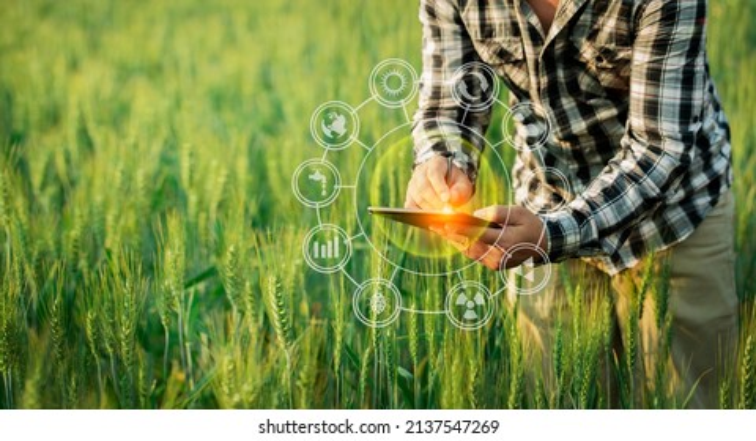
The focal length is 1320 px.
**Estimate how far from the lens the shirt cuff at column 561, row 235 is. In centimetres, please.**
about 213.6 centimetres

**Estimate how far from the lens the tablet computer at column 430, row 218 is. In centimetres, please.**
about 216.0 centimetres

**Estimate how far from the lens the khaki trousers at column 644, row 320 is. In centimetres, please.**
about 242.4 centimetres

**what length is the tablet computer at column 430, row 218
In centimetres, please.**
about 22.1 centimetres

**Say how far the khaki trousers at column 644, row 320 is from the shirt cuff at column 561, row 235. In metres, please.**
about 0.381 metres

